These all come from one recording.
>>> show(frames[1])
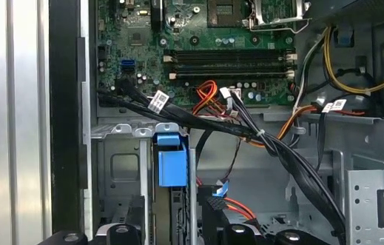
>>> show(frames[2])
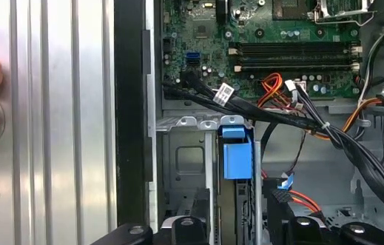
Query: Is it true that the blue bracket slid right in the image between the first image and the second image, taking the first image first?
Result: yes
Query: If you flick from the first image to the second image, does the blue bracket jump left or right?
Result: right
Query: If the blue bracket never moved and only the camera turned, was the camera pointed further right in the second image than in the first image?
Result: no
